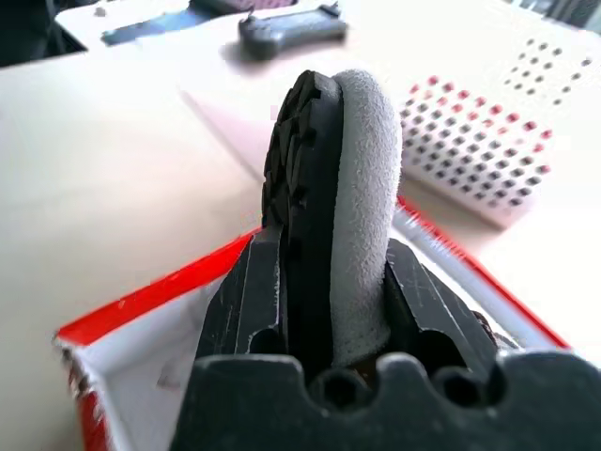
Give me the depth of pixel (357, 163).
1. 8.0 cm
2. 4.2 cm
1.
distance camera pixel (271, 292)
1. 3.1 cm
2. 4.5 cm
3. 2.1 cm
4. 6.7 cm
4.
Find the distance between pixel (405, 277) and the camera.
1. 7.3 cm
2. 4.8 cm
1.
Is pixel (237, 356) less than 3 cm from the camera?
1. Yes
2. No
2.
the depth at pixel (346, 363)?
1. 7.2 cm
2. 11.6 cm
1.
